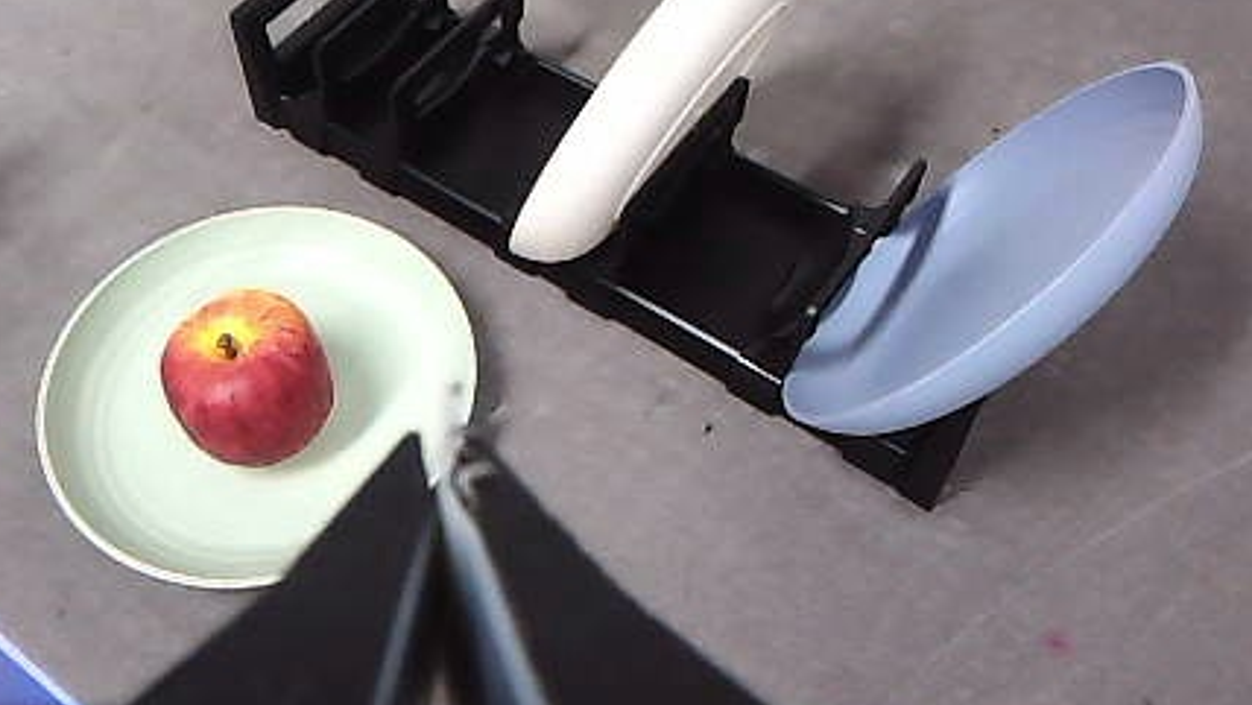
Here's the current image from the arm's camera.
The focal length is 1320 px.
If a curtain were drawn across the photo starting from the right edge, would the dark red apple be hidden before the centre is?
=> no
Which way should a virtual pan shift the view, right or left, so that the dark red apple drifts toward the centre?
=> left
